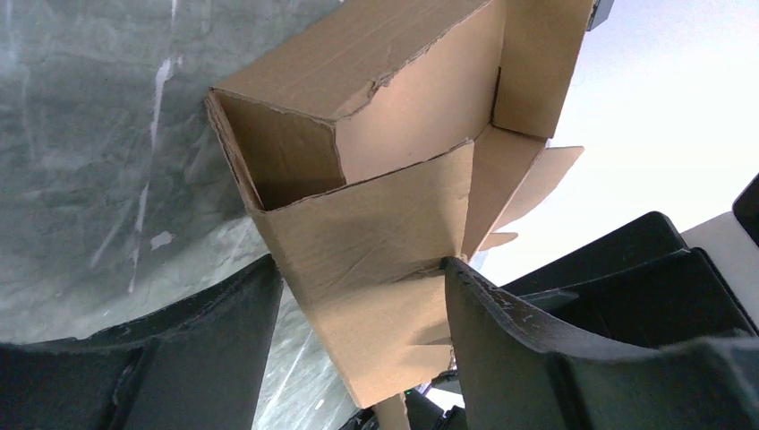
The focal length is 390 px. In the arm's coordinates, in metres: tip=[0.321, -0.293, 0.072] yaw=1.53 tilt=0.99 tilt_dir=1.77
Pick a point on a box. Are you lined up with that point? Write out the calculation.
Box: pixel (383, 176)
Where the gripper would land if it went straight down: (362, 262)
Offset right in the picture ≈ -0.008 m (as if seen from straight overhead; perspective puts the point's pixel right of the landing spot)
Offset up in the picture ≈ 0.049 m
Picture right, in the arm's axes = (cos(yaw), sin(yaw)) = (cos(1.53), sin(1.53)) = (0.041, 0.999)
Picture up, in the arm's axes = (-sin(yaw), cos(yaw)) = (-0.999, 0.041)
Move = offset right × picture right + offset up × picture up = -0.008 × (0.041, 0.999) + 0.049 × (-0.999, 0.041) = (-0.049, -0.006) m
New position = tip + move = (0.321, -0.293) + (-0.049, -0.006) = (0.272, -0.299) m
Distance to move = √((-0.049)² + (-0.006)²) = 0.049 m
Lined up (within 0.02 m)? 0.049 ≥ 0.02, so no
